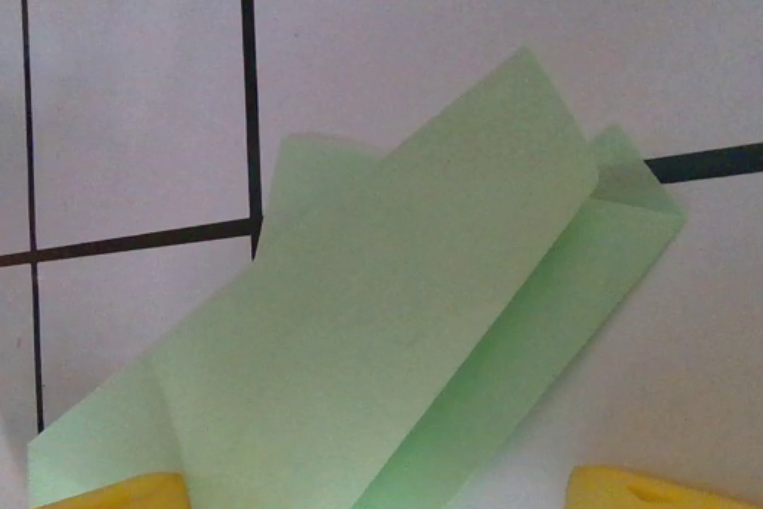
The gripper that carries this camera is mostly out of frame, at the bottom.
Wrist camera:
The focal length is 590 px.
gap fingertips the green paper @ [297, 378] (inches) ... 0.9
